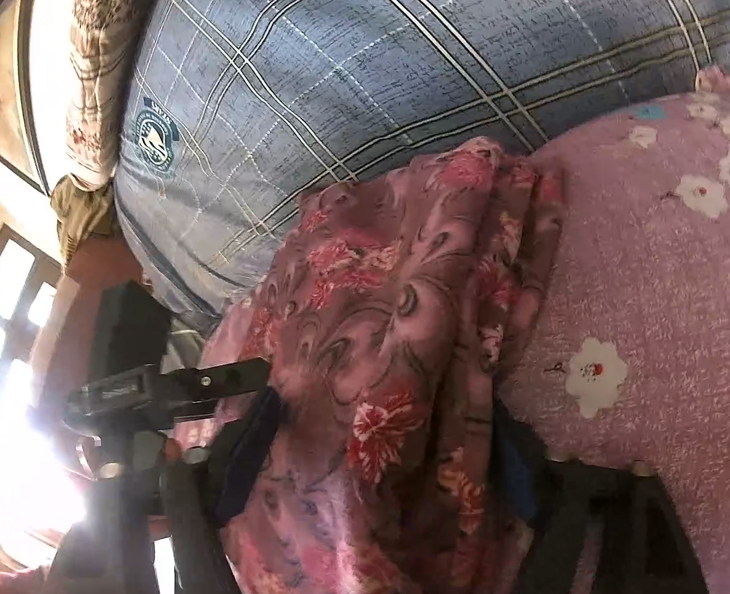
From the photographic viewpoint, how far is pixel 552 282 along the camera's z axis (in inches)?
4.41

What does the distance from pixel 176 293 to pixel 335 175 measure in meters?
0.582

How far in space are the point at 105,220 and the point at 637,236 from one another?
3.630 ft

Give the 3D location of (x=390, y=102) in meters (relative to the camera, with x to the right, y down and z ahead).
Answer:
(0.018, -0.150, 0.215)

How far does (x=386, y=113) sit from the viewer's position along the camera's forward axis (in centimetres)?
22.4

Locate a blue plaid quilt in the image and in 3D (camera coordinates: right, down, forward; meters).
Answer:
(367,51), at (0.001, -0.183, 0.190)

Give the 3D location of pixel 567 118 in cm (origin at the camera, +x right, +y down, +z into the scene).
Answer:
(13.7, -12.3, 16.1)

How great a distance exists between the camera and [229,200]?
0.387 m

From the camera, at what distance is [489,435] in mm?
90

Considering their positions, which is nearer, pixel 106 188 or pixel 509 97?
pixel 509 97

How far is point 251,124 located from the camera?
0.288m

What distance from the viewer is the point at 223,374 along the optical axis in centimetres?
15.1

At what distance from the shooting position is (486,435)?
0.090 metres

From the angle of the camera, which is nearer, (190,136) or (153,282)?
(190,136)

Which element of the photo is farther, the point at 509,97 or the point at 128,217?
the point at 128,217

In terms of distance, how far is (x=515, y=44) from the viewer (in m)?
0.142

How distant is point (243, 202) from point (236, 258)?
123 millimetres

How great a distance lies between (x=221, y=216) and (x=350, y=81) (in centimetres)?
28.6
